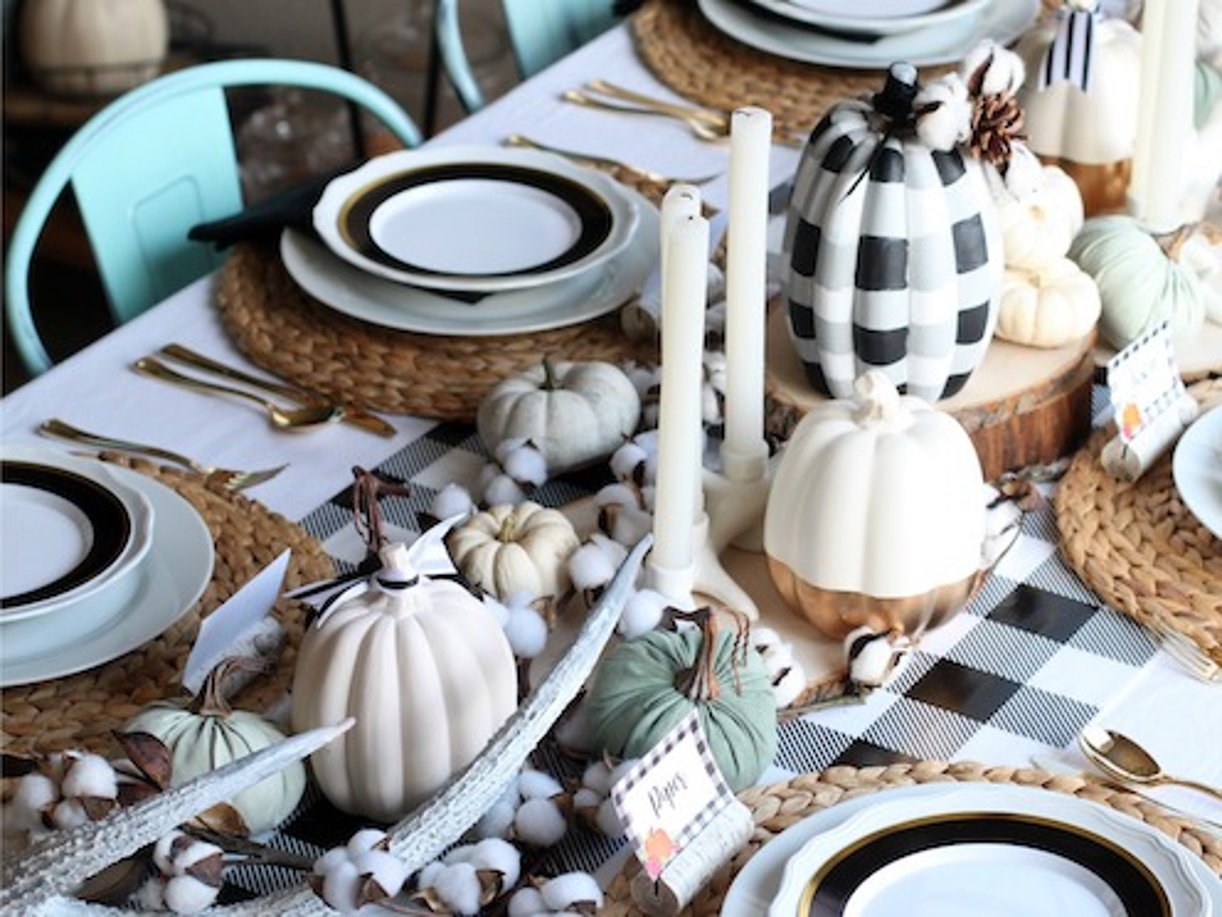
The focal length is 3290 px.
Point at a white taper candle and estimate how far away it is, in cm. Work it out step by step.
Position in the image: (747, 297)
Edges: (742, 479), (752, 109)
Size in pixels = sqrt((752 - 742)^2 + (479 - 109)^2) = 370 px
Actual size: about 22.8 cm
Distance from the camera = focal length * actual size / size in pixels = 3290 * 22.8 / 370 = 202.7 cm
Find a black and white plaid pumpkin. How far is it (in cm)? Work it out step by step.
Position in the image: (890, 250)
Edges: (890, 70), (902, 390)
Size in pixels = sqrt((902 - 890)^2 + (390 - 70)^2) = 320 px
Actual size: about 20.4 cm
Distance from the camera = focal length * actual size / size in pixels = 3290 * 20.4 / 320 = 209.7 cm
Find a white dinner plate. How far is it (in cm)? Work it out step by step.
Position in the image: (486, 309)
Edges: (304, 289), (649, 274)
Size in pixels = sqrt((649 - 304)^2 + (289 - 274)^2) = 345 px
Actual size: about 24.9 cm
Distance from the camera = focal length * actual size / size in pixels = 3290 * 24.9 / 345 = 237.5 cm
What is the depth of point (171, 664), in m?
2.009
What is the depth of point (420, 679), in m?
1.835
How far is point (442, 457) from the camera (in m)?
2.260
